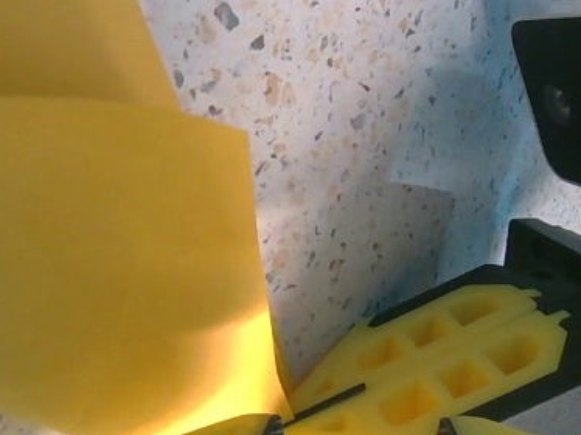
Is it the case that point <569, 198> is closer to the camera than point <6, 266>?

No

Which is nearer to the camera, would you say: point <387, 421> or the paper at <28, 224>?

paper at <28, 224>

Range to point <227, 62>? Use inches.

3.9

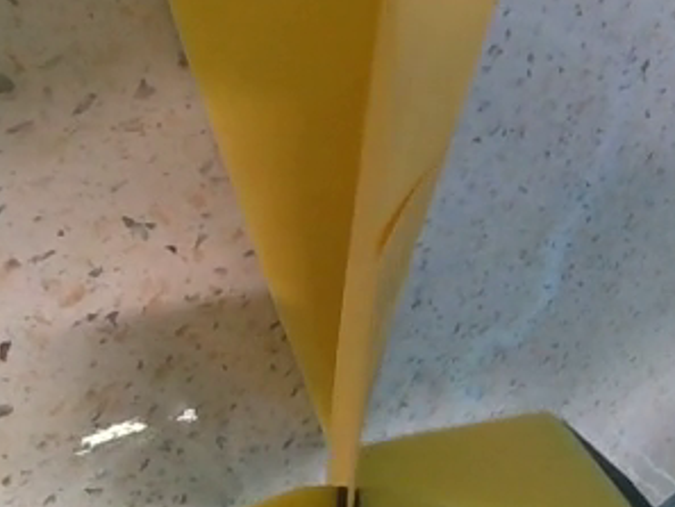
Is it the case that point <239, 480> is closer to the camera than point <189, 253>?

No

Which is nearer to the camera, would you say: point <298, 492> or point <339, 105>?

point <298, 492>

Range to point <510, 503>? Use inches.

4.7

